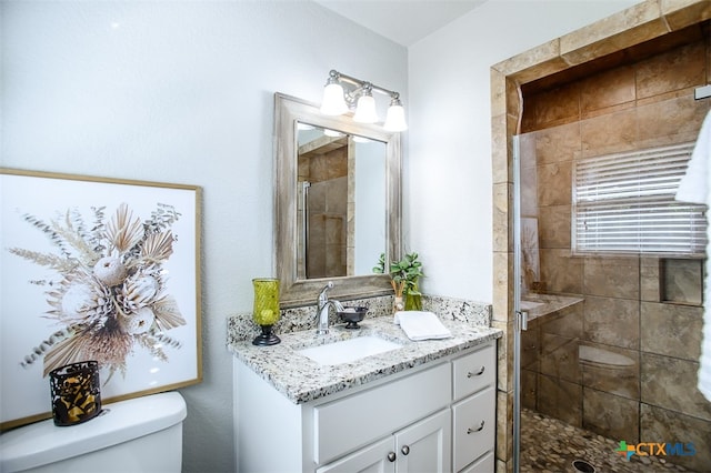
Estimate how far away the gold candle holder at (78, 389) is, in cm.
96.4
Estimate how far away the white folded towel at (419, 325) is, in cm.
150.0
